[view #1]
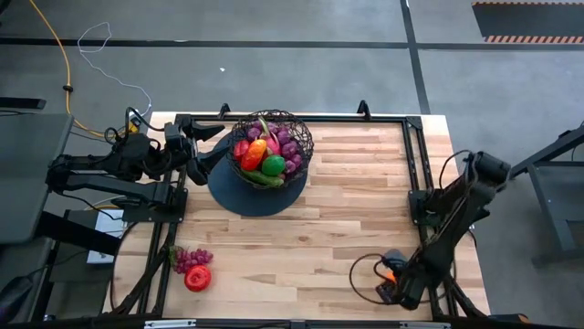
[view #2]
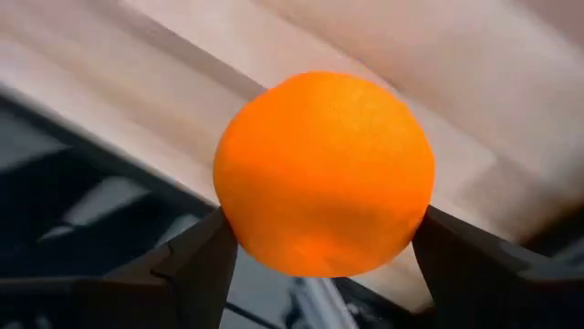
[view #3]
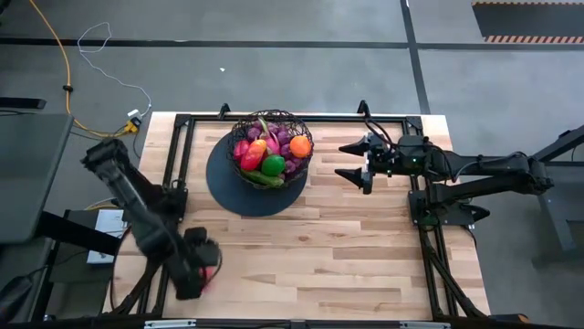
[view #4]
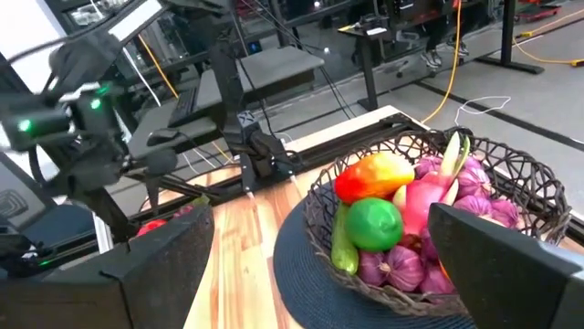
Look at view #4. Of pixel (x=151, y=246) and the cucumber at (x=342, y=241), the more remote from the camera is the cucumber at (x=342, y=241).
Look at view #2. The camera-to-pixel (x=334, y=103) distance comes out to 3.2 inches.
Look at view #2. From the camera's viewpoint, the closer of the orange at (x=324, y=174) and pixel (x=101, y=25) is the orange at (x=324, y=174).
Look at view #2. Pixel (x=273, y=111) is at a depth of 3.3 inches.
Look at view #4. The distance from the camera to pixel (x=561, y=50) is 107.8 inches.
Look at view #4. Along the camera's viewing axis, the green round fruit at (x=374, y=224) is 13.5 inches out.
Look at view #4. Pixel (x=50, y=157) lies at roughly 22.5 inches from the camera.
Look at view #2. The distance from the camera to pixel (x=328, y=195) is 3.3 inches.
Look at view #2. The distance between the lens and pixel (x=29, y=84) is 7.0 inches.
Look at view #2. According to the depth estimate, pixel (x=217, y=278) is 3.4 inches from the camera.
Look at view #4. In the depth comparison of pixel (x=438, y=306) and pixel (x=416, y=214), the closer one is pixel (x=438, y=306).
